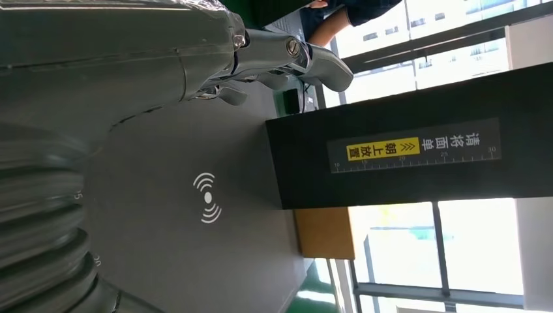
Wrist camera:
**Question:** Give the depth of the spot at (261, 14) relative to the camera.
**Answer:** 51.4cm.

